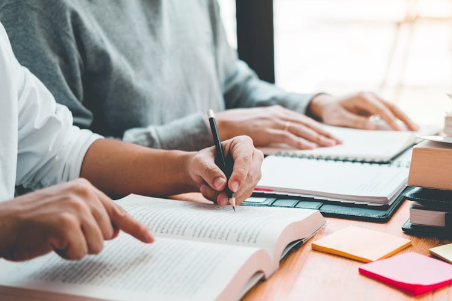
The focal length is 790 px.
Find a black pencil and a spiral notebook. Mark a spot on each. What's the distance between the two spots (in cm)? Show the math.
Black pencil: pixel (220, 157), depth ~ 83.1 cm
Spiral notebook: pixel (358, 145), depth ~ 105.6 cm
Offset across the image ~ 18.3 cm
Depth offset = 105.6 - 83.1 = 22.5 cm
Straight-line distance = sqrt(offset across the image**2 + depth offset**2) = sqrt(18.3**2 + 22.5**2) = 29.0 cm
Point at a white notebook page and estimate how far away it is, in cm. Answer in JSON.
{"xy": [333, 179], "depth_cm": 89.6}
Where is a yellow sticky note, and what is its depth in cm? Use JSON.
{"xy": [361, 243], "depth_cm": 74.5}
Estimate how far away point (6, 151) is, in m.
0.826
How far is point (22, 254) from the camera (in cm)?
65.2
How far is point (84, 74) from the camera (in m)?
1.048
